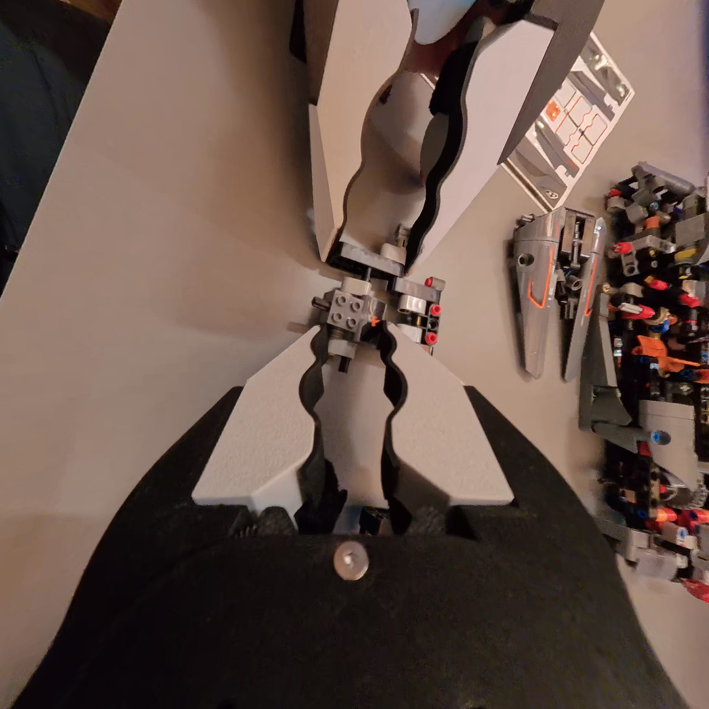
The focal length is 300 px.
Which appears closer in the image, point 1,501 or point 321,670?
point 321,670

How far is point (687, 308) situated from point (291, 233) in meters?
0.254

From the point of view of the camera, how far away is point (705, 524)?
195 mm

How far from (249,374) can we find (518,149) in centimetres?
23.4

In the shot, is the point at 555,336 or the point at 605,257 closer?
the point at 555,336

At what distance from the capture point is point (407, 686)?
3.8 cm

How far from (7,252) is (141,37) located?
0.120 meters

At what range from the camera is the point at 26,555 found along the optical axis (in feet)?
0.382

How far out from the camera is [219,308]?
0.144 metres

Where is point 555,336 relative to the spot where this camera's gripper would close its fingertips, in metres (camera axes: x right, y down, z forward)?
(0.138, 0.003, 0.052)

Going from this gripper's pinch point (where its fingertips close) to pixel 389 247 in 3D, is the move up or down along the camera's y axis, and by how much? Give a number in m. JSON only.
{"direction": "up", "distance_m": 0.042}

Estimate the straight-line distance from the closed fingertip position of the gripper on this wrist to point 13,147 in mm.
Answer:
231

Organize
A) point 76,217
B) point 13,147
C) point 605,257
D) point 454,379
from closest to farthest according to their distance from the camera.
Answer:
1. point 454,379
2. point 76,217
3. point 13,147
4. point 605,257

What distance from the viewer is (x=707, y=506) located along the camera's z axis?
0.201 meters

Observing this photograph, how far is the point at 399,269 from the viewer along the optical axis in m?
0.159

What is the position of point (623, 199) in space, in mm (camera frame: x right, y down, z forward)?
(204, -117, 225)

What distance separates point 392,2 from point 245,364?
14.3 cm

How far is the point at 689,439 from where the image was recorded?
0.537ft

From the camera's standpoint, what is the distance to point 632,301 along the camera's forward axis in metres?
0.201

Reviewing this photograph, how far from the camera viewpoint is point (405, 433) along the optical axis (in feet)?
0.254

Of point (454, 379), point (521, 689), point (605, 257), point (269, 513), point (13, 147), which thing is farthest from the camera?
point (605, 257)

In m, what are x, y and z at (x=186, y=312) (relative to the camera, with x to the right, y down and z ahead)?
(-0.079, -0.020, 0.140)

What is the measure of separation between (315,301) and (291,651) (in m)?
0.117

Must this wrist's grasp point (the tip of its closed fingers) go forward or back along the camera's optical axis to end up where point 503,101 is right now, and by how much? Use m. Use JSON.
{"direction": "back", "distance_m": 0.039}

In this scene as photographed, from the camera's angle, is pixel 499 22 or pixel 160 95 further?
pixel 160 95

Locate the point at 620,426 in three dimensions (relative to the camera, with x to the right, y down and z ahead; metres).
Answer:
(0.162, 0.044, 0.182)

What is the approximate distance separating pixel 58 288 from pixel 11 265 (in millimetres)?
33
